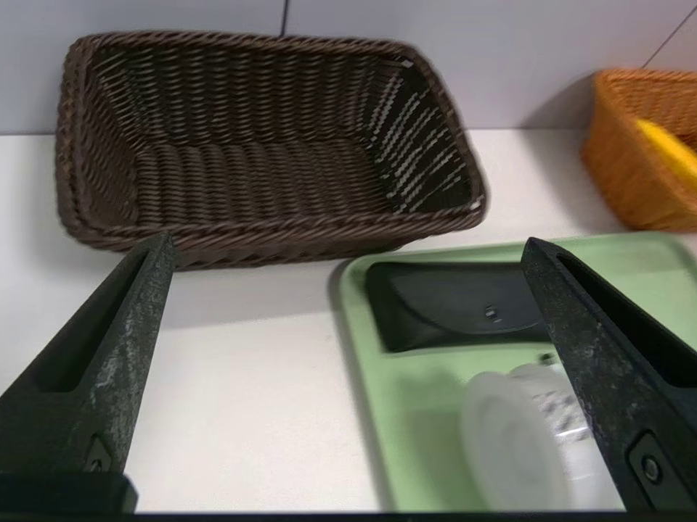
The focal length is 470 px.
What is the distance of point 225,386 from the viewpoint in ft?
1.095

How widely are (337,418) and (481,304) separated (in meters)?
0.143

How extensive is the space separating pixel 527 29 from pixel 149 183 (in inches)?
14.79

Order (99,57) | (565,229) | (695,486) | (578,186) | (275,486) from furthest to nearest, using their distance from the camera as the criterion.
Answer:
(578,186) → (565,229) → (99,57) → (275,486) → (695,486)

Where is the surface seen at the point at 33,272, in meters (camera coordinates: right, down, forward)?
(-0.245, 0.009, 0.344)

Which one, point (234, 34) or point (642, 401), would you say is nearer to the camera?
point (642, 401)

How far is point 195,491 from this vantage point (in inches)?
11.55

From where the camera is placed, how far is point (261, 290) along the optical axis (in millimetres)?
381

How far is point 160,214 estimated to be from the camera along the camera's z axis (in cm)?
38.1

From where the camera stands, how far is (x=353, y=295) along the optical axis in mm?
391

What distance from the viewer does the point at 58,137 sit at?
290 millimetres

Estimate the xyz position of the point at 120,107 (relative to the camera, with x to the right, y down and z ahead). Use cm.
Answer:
(-19.1, -12.8, 37.7)

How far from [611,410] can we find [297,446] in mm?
268

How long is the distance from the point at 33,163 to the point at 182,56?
0.169 metres

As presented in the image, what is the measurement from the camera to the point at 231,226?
28.7cm

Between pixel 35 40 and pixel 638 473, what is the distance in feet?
1.448

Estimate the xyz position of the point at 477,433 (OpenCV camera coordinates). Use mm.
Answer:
(89, 120, 331)

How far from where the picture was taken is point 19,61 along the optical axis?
35.2 centimetres

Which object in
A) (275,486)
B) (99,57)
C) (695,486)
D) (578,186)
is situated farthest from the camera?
(578,186)

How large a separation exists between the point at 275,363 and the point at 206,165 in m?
0.195

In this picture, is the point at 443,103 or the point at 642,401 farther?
the point at 443,103

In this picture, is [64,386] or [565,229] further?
[565,229]

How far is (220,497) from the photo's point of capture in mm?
295
